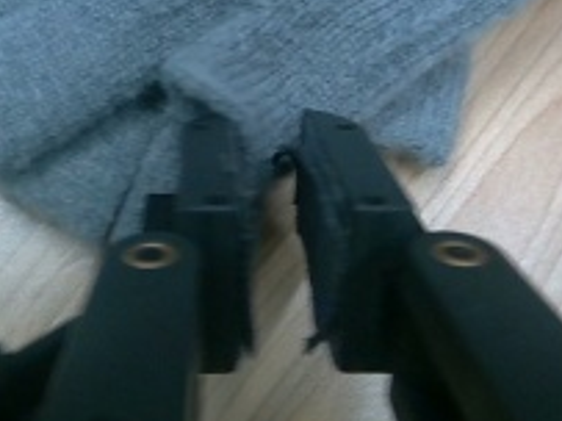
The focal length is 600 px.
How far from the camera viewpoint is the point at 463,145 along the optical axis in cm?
12.3

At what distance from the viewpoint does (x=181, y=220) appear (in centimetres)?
7.5

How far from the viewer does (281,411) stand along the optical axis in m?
0.11

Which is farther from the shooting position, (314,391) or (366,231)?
(314,391)

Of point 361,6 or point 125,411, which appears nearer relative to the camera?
point 125,411

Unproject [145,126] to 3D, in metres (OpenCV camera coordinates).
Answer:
(-0.023, -0.015, 0.101)

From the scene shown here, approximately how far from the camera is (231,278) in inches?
3.04

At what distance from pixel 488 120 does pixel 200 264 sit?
2.98 inches

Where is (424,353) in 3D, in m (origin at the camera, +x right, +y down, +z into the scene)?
(0.016, 0.016, 0.072)

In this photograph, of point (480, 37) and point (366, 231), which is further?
point (480, 37)

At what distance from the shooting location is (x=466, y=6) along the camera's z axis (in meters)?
0.10

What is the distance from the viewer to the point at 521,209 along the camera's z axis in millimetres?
122

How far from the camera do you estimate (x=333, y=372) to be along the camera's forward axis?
0.11 m

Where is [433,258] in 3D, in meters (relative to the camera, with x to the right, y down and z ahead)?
(0.018, 0.006, 0.073)

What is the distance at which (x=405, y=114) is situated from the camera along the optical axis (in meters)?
0.11

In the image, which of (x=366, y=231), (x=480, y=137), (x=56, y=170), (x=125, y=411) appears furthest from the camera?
(x=480, y=137)

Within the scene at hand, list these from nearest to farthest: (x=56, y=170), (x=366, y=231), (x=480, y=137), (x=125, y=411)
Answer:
1. (x=125, y=411)
2. (x=366, y=231)
3. (x=56, y=170)
4. (x=480, y=137)

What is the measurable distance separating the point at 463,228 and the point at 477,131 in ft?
0.07

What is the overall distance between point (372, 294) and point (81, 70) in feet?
0.20

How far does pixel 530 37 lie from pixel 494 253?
0.07m

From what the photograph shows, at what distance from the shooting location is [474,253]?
75mm

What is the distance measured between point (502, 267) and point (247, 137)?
45mm

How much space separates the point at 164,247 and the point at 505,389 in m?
0.04
